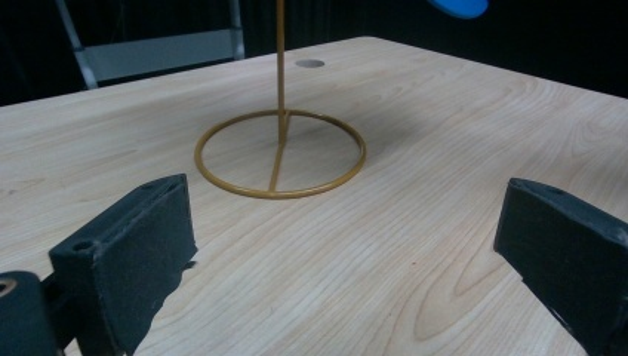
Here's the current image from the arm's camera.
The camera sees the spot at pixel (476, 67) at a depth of 553mm.
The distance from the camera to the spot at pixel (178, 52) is 1650mm.
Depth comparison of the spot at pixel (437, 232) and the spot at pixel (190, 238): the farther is the spot at pixel (437, 232).
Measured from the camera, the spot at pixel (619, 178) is 284mm away.
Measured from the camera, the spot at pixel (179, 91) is 427mm away.
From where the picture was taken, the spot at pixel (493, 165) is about 297mm away.
